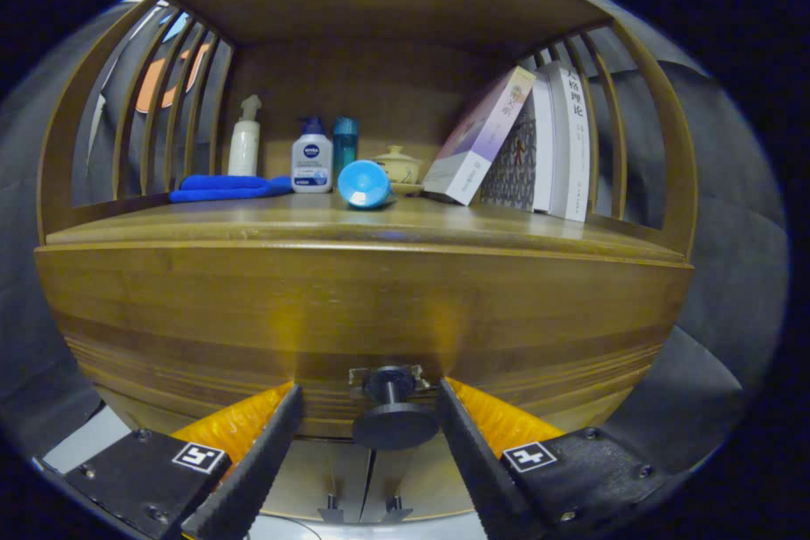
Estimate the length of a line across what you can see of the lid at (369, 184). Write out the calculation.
Actual size ~ 3.6 cm
Opposite edges: (337, 184), (390, 184)
Apparent size = 390 - 337 = 53 px
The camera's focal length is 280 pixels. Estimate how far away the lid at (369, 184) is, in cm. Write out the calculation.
Distance = focal length * actual size / apparent size = 280 * 3.6 / 53 = 19.0 cm
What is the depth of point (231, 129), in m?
0.399
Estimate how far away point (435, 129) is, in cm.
42.7
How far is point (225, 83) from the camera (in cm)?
33.7
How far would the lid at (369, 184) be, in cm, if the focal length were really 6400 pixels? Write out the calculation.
Distance = focal length * actual size / apparent size = 6400 * 3.6 / 53 = 434.7 cm
